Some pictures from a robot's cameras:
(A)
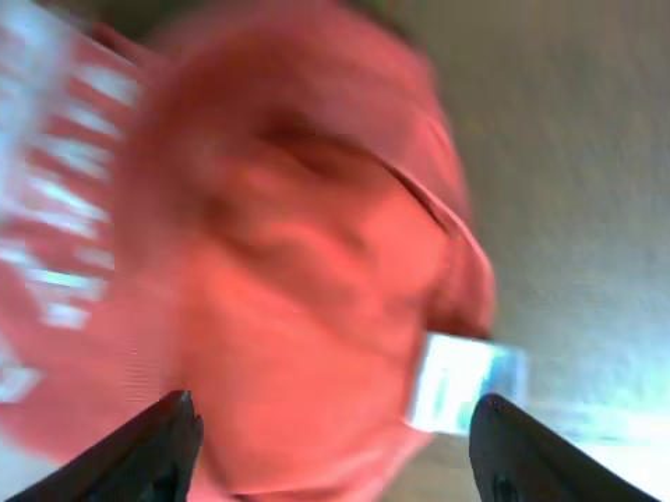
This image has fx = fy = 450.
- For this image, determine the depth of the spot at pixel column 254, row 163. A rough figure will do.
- ~18 centimeters.
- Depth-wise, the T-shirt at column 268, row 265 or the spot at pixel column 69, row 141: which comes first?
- The T-shirt at column 268, row 265.
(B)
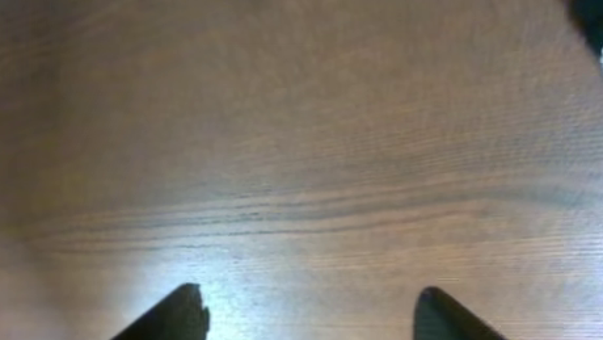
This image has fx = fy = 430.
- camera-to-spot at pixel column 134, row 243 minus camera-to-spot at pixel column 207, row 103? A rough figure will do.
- ~7 centimeters.
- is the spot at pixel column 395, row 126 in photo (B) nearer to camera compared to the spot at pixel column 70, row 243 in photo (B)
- Yes.
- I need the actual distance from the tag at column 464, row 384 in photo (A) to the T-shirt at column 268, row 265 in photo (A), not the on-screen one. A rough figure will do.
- ~10 centimeters.
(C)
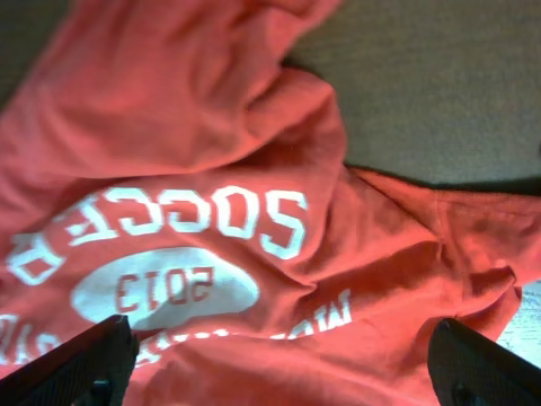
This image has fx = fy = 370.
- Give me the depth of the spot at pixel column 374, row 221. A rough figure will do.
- ~24 centimeters.
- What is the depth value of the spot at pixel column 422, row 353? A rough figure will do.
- ~26 centimeters.
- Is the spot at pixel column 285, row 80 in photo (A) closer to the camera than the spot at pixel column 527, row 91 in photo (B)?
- Yes.
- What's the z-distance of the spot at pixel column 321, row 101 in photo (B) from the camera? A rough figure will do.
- ~25 centimeters.
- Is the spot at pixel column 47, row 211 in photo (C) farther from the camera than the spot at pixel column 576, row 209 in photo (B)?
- Yes.
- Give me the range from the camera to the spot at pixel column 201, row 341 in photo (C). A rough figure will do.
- ~28 centimeters.
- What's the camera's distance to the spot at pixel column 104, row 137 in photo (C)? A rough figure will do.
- ~24 centimeters.
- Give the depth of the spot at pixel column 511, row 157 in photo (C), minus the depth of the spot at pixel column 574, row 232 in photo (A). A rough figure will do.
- 6 centimeters.
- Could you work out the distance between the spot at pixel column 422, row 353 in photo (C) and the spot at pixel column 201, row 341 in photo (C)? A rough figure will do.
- ~16 centimeters.
